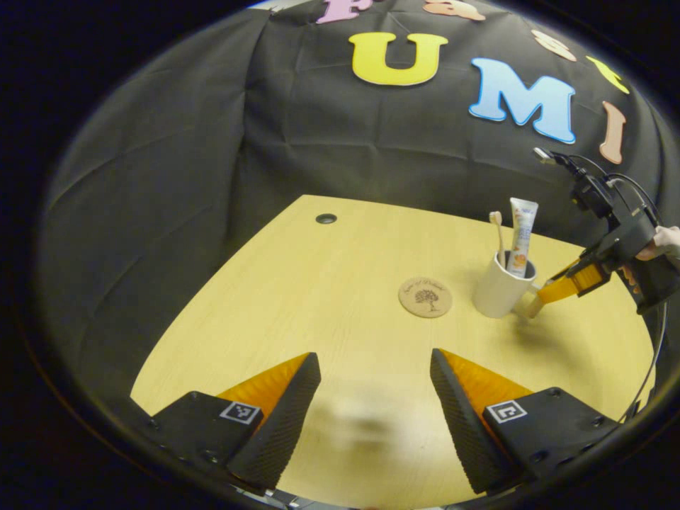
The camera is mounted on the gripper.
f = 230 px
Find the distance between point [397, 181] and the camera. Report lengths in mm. 725 mm
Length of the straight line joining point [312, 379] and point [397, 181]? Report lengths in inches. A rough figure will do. 29 in
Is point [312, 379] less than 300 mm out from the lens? yep
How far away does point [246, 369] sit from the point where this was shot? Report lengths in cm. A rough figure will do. 25 cm
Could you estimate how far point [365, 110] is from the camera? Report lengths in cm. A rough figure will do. 61 cm
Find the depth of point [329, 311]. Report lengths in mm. 344 mm
